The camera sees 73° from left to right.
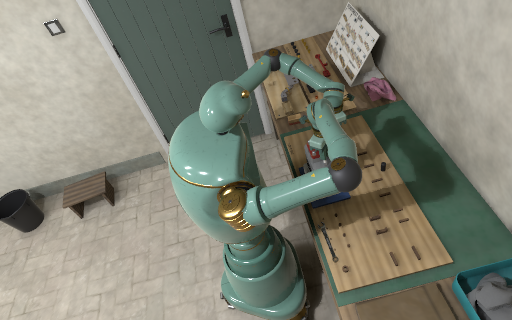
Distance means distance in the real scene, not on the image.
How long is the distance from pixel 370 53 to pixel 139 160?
198.7 cm

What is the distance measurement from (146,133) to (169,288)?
1194 mm

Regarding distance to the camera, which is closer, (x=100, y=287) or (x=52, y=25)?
(x=52, y=25)

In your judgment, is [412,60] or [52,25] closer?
[412,60]

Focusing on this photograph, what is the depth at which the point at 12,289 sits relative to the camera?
96.26 inches

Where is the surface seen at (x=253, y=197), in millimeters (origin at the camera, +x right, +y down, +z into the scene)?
(-7, 101, 935)

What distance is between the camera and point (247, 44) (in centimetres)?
232.6

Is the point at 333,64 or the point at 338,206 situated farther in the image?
the point at 333,64

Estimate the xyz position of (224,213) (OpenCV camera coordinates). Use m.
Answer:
(-0.088, 0.149, 0.960)

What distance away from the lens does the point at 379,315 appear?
3.572ft

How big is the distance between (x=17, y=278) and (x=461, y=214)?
2.84m

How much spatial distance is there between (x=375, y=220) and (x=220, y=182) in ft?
2.19

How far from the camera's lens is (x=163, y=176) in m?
2.87

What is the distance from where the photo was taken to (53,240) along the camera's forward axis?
266.4 cm

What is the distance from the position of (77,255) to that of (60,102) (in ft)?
3.62

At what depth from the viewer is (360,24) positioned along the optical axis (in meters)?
1.85

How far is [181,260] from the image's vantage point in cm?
231.5

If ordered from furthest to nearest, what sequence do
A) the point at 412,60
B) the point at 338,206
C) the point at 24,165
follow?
the point at 24,165 > the point at 412,60 > the point at 338,206

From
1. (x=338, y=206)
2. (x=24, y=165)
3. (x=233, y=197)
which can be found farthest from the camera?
(x=24, y=165)

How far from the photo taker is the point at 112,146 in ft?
9.04

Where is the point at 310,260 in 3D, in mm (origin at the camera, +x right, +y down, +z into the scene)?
(335, 619, 2128)

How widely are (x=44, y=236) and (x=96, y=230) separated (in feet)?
1.47

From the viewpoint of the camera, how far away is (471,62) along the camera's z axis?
1.17m
